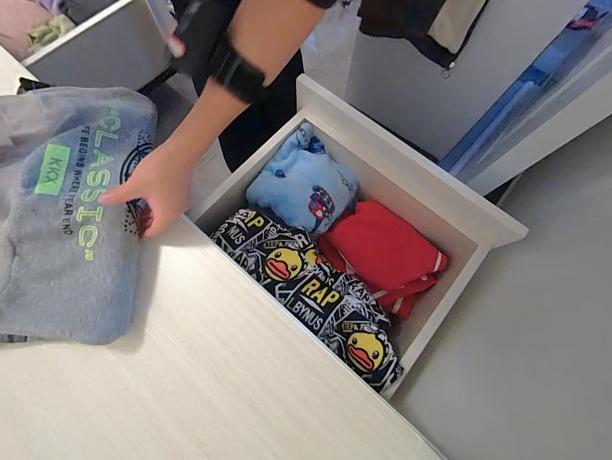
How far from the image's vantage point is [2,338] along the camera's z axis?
316 millimetres

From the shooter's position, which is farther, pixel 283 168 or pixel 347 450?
pixel 283 168

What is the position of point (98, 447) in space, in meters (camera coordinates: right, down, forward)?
(-0.237, 0.249, 0.308)

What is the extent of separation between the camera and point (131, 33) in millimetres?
693

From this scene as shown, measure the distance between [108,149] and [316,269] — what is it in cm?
35.8

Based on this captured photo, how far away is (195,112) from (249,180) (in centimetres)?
25.3

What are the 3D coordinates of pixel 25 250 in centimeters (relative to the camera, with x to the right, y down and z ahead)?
(-33.2, 2.4, 31.9)

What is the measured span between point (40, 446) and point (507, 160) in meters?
0.775

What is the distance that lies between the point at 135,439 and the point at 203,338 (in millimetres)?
127

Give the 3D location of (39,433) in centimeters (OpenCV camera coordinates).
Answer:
(-31.0, 23.7, 31.3)

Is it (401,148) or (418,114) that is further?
(418,114)

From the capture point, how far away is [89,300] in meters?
0.313

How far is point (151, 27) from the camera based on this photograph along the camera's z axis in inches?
28.95

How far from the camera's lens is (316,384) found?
13.18 inches

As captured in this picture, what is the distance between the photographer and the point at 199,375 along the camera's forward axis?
1.096ft

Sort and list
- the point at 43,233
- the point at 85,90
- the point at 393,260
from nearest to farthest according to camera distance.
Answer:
the point at 43,233 < the point at 85,90 < the point at 393,260

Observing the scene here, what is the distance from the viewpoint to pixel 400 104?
71.1cm

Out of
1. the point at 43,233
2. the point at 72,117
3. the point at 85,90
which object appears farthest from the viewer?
the point at 85,90

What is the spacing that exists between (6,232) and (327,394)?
1.383 feet

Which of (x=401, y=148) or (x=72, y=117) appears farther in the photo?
(x=401, y=148)

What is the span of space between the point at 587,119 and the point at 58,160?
2.265 feet

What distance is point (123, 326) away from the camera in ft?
1.065

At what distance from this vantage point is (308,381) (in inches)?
13.22
